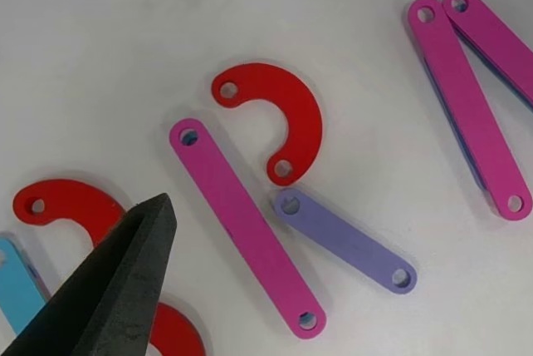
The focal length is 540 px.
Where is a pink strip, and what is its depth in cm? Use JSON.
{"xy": [193, 145], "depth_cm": 27.4}
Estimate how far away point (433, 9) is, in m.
0.286
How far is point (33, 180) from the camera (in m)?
0.277
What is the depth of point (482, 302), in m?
0.300
